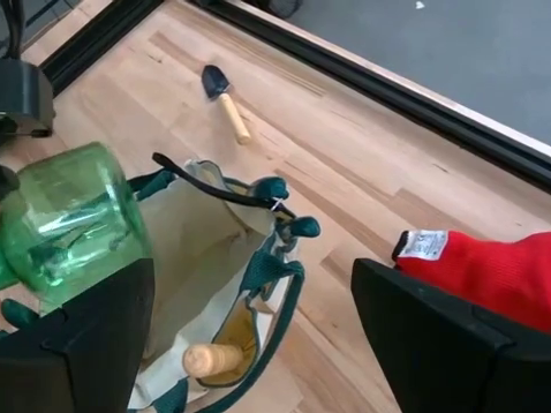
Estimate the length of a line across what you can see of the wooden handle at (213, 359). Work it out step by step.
Actual size ≈ 1.6 cm
Opposite edges: (213, 344), (213, 375)
Apparent size = 375 − 344 = 31 px
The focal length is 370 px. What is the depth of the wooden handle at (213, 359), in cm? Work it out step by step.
Distance = focal length × actual size ÷ apparent size = 370 × 1.6 ÷ 31 = 19.1 cm
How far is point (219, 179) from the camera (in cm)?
27.6
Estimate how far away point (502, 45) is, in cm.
135.7
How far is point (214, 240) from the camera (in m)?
0.386
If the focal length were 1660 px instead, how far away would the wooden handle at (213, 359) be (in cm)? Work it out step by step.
Distance = focal length × actual size ÷ apparent size = 1660 × 1.6 ÷ 31 = 85.7 cm
